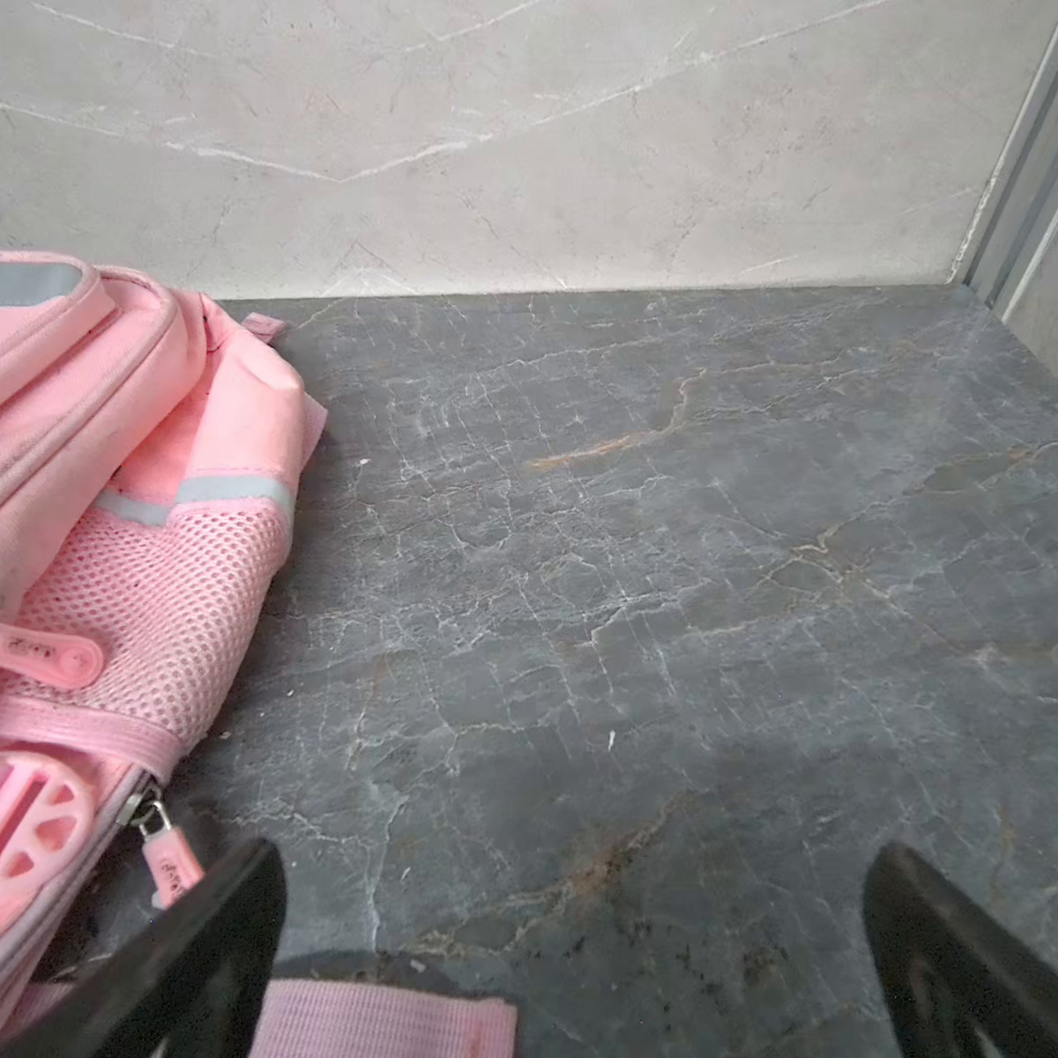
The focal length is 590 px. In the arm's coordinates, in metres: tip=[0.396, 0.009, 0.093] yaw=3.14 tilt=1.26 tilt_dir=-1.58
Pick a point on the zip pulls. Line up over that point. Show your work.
Zip pulls: pixel (32, 657)
Spot straight below the gripper: (589, 984)
Error right in the picture ≈ -0.151 m
Error up in the picture ≈ 0.059 m
Picture right, in the arm's axes = (cos(yaw), sin(yaw)) = (cos(3.14), sin(3.14)) = (-1.000, 0.002)
Picture up, in the arm's axes = (-sin(yaw), cos(yaw)) = (-0.002, -1.000)
Move = error right × picture right + error up × picture up = -0.151 × (-1.000, 0.002) + 0.059 × (-0.002, -1.000) = (0.151, -0.059) m
Goal = tip + move = (0.396, 0.009) + (0.151, -0.059) = (0.547, -0.050) m
Distance to move = √(0.151² + (-0.059)²) = 0.162 m
Lined up already (within 0.02 m)? 0.162 ≥ 0.02, so no
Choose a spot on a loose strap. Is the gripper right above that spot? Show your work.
Loose strap: pixel (390, 1018)
Spot straight below the gripper: (589, 984)
Error right in the picture ≈ -0.050 m
Error up in the picture ≈ -0.007 m
Picture right, in the arm's axes = (cos(yaw), sin(yaw)) = (cos(3.14), sin(3.14)) = (-1.000, 0.002)
Picture up, in the arm's axes = (-sin(yaw), cos(yaw)) = (-0.002, -1.000)
Move = error right × picture right + error up × picture up = -0.050 × (-1.000, 0.002) + (-0.007) × (-0.002, -1.000) = (0.050, 0.007) m
Goal = tip + move = (0.396, 0.009) + (0.050, 0.007) = (0.446, 0.016) m
Distance to move = √(0.050² + 0.007²) = 0.050 m
Lined up (within 0.02 m)? 0.050 ≥ 0.02, so no
